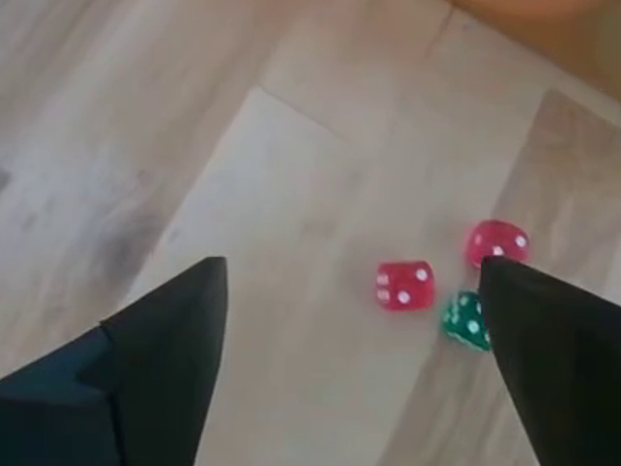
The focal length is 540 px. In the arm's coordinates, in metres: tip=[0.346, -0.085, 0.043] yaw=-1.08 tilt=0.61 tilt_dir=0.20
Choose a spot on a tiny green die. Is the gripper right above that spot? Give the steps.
Tiny green die: at (462, 316)
Going straight down, the gripper lands at: (313, 284)
Gap right in the picture ≈ 0.044 m
Gap up in the picture ≈ -0.009 m
Picture right, in the arm's axes = (cos(yaw), sin(yaw)) = (cos(-1.08), sin(-1.08)) = (0.471, -0.882)
Picture up, in the arm's axes = (-sin(yaw), cos(yaw)) = (0.882, 0.471)
Move = gap right × picture right + gap up × picture up = 0.044 × (0.471, -0.882) + (-0.009) × (0.882, 0.471) = (0.013, -0.043) m
Target = tip + move = (0.346, -0.085) + (0.013, -0.043) = (0.359, -0.128) m
Distance to move = √(0.013² + (-0.043)²) = 0.045 m
Lined up (within 0.02 m)? 0.045 ≥ 0.02, so no
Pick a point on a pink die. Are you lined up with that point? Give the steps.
Pink die: at (402, 280)
Going straight down, the gripper lands at: (313, 284)
Gap right in the picture ≈ 0.024 m
Gap up in the picture ≈ 0.001 m
Picture right, in the arm's axes = (cos(yaw), sin(yaw)) = (cos(-1.08), sin(-1.08)) = (0.471, -0.882)
Picture up, in the arm's axes = (-sin(yaw), cos(yaw)) = (0.882, 0.471)
Move = gap right × picture right + gap up × picture up = 0.024 × (0.471, -0.882) + 0.001 × (0.882, 0.471) = (0.012, -0.021) m
Target = tip + move = (0.346, -0.085) + (0.012, -0.021) = (0.358, -0.106) m
Distance to move = √(0.012² + (-0.021)²) = 0.024 m
Lined up (within 0.02 m)? 0.024 ≥ 0.02, so no
